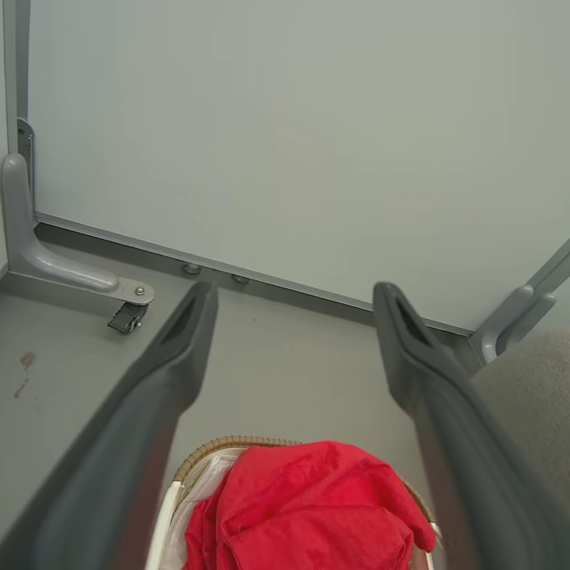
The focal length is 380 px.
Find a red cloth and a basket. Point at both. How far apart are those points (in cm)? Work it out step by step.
Red cloth: pixel (309, 507), depth ≈ 36.3 cm
Basket: pixel (225, 448), depth ≈ 40.3 cm
Offset across the image ≈ 9.6 cm
Depth offset = 40.3 − 36.3 = 4.0 cm
Straight-line distance = √(offset across the image² + depth offset²) = √(9.6² + 4.0²) = 10.4 cm
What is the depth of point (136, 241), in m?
0.69
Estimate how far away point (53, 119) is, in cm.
55.2
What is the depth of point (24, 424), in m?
0.48
